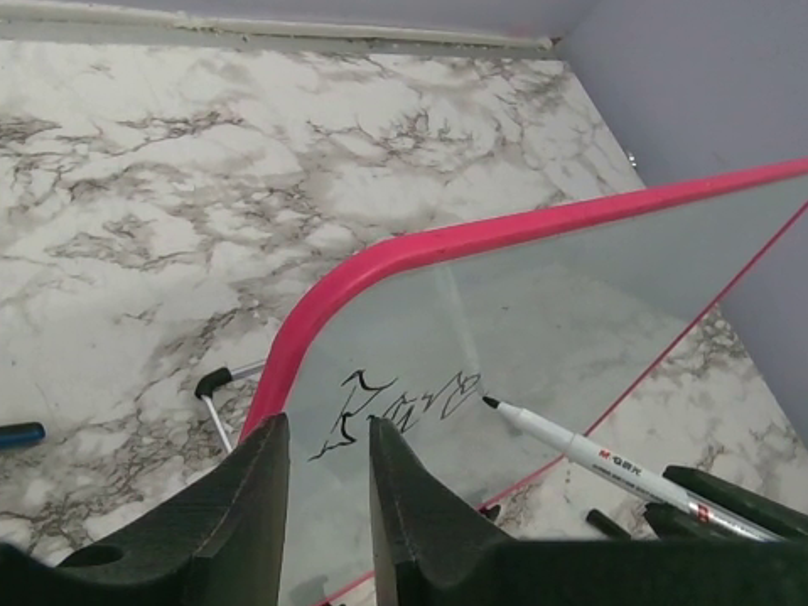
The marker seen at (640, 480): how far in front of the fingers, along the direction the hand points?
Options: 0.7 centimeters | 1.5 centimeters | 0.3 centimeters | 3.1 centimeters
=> 3.1 centimeters
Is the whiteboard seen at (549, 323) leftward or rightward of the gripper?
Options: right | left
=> right
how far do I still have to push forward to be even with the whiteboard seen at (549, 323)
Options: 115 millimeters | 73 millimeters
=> 73 millimeters
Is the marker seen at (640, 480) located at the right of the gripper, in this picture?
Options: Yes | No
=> Yes
